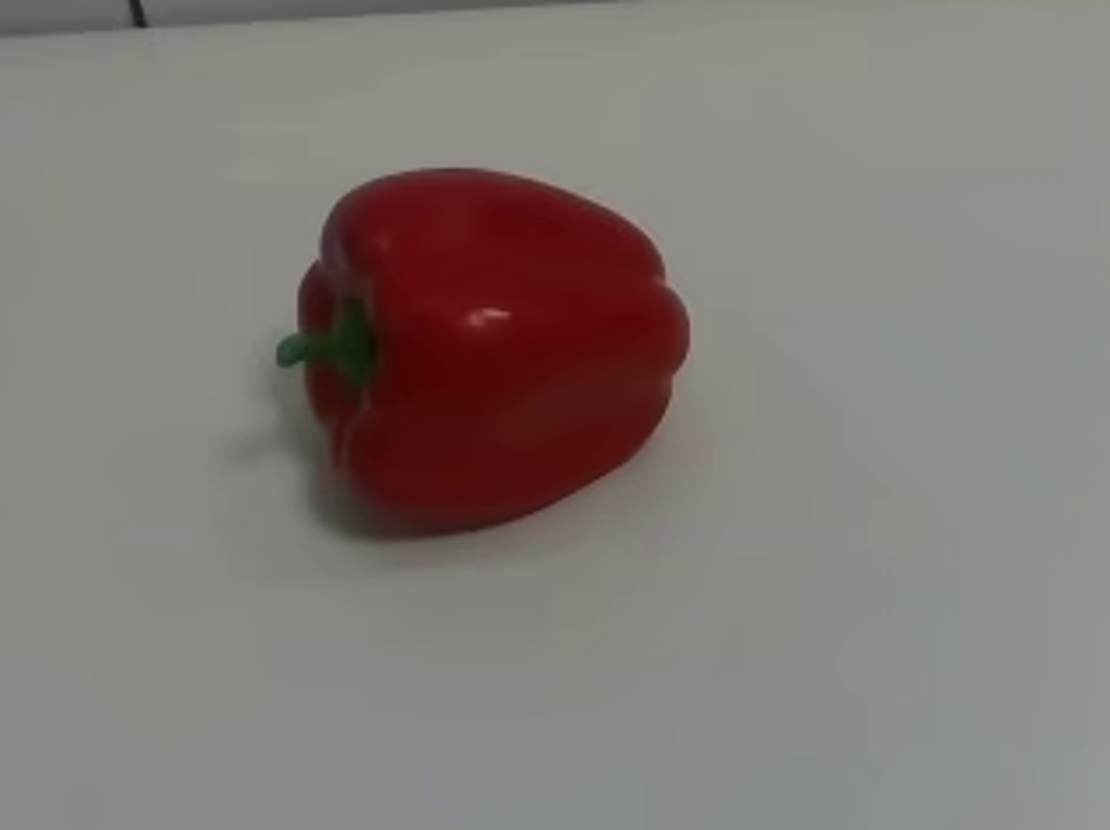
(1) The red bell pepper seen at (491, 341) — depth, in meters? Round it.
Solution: 0.48 meters
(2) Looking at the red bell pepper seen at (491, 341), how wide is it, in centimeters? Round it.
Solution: 9 centimeters
